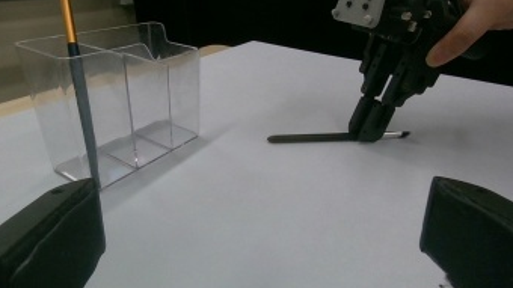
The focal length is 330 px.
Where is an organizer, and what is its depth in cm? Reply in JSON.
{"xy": [141, 68], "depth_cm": 23.7}
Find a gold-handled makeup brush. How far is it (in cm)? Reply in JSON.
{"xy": [77, 71], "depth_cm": 19.8}
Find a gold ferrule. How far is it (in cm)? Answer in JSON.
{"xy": [65, 5], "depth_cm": 23.8}
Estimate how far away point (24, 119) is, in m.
0.34
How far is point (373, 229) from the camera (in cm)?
22.6
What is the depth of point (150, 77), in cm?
24.8
